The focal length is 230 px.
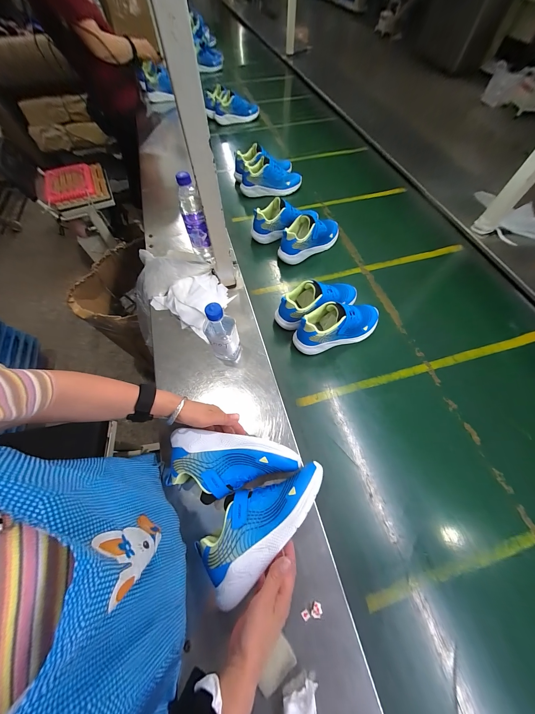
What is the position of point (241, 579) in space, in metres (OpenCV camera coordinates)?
(-0.036, 0.308, 0.322)

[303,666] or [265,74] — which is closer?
[303,666]

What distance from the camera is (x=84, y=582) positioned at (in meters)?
0.182

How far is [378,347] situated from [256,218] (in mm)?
529

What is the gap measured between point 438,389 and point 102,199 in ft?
5.608

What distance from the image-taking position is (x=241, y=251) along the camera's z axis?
0.791 m

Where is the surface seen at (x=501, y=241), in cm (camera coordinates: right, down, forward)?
(73.8, -36.3, 73.6)

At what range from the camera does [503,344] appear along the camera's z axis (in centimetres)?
59.4

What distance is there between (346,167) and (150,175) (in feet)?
2.883

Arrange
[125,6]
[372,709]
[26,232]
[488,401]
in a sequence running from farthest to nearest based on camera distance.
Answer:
[26,232] > [125,6] > [488,401] > [372,709]

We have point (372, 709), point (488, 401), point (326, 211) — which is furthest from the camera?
point (326, 211)

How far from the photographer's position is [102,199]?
48.62 inches

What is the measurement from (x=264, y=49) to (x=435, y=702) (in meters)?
2.730

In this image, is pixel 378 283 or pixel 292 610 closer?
pixel 292 610

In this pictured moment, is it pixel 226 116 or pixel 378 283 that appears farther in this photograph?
pixel 226 116

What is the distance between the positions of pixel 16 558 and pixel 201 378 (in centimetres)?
40.1

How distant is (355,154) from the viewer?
101.3 centimetres

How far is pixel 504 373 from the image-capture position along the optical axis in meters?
0.559

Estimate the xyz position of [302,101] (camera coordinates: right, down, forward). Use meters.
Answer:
(0.186, -1.345, 1.228)

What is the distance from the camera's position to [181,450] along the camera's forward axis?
0.406 m

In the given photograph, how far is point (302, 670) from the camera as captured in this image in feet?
1.127

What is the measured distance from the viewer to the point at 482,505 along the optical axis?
0.443 metres

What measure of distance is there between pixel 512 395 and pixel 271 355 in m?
0.563
